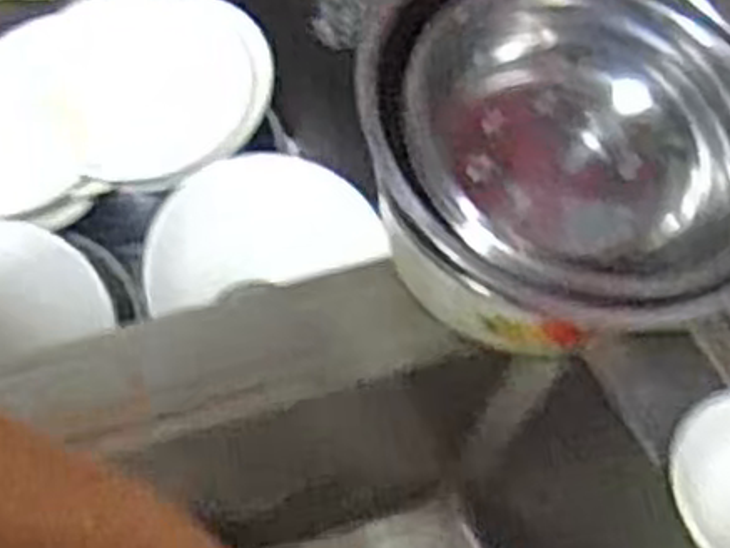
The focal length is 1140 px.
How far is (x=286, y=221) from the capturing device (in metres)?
0.837

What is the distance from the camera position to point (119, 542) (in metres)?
0.413

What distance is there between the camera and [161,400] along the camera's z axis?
0.597 m

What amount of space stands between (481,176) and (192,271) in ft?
0.955

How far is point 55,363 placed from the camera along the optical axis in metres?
0.596

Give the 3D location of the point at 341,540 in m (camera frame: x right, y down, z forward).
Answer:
(-0.021, 0.189, 0.825)

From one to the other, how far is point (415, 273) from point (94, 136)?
368 mm

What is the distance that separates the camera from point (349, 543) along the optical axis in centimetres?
82.5

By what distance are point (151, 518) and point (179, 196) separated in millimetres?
443

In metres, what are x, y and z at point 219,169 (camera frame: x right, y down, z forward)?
(-0.108, -0.076, 0.823)

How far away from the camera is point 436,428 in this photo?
30.87 inches

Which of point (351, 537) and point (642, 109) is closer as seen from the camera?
point (642, 109)

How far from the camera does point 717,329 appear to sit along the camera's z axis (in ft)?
2.276

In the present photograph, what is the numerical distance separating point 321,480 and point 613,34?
35.4 cm

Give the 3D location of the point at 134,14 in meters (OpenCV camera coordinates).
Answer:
(-0.182, -0.204, 0.876)

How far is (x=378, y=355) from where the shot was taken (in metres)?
0.644

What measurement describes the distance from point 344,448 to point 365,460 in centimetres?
1.6

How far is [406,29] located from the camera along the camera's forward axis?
618 mm

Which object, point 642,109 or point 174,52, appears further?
point 174,52

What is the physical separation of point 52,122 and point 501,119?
400 millimetres
